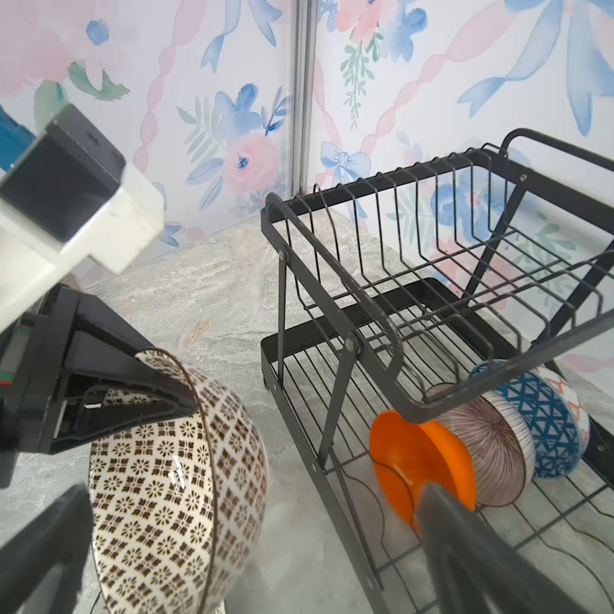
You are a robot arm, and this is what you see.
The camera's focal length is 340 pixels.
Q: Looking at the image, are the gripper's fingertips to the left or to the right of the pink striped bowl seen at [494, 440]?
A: left
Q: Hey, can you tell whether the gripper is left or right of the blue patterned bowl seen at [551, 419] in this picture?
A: left
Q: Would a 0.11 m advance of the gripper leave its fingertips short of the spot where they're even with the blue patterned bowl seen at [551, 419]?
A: yes
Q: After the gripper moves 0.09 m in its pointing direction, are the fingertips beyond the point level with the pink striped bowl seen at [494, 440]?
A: no
